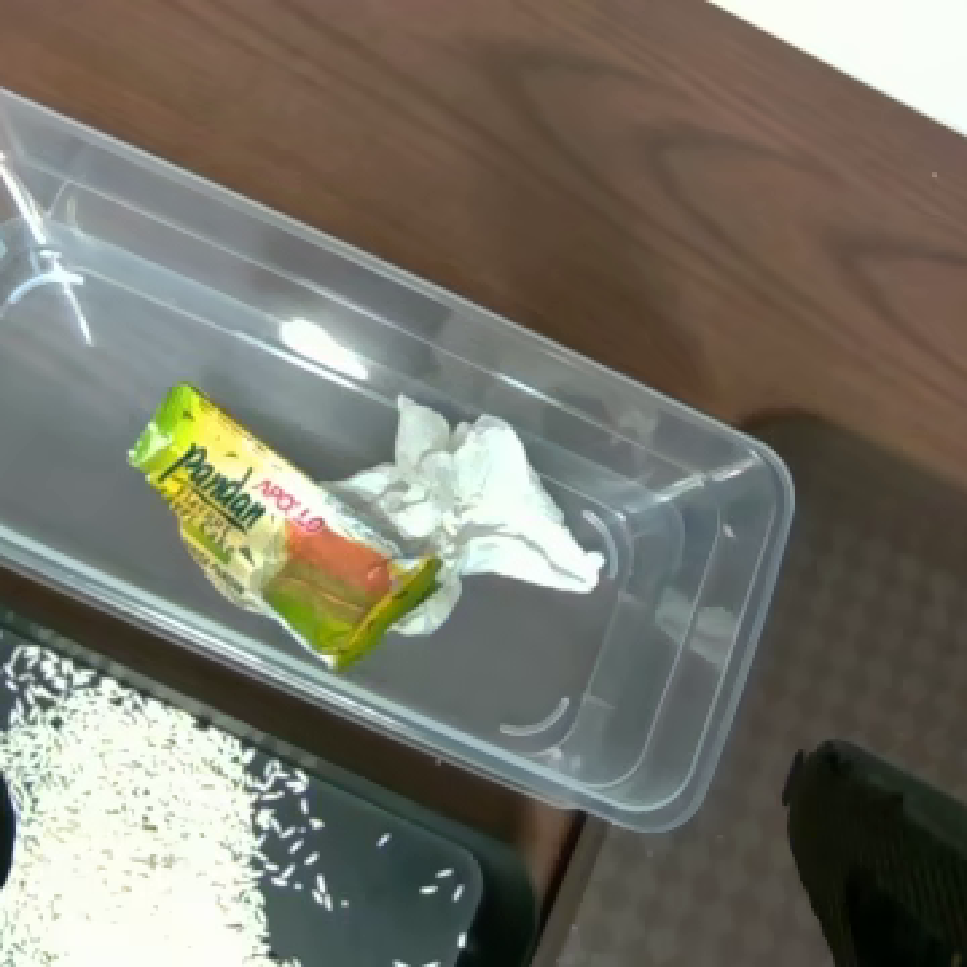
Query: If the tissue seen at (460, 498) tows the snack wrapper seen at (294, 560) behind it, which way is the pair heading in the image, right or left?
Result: Right.
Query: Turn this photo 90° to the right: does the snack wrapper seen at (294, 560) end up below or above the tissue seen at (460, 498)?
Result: Above.
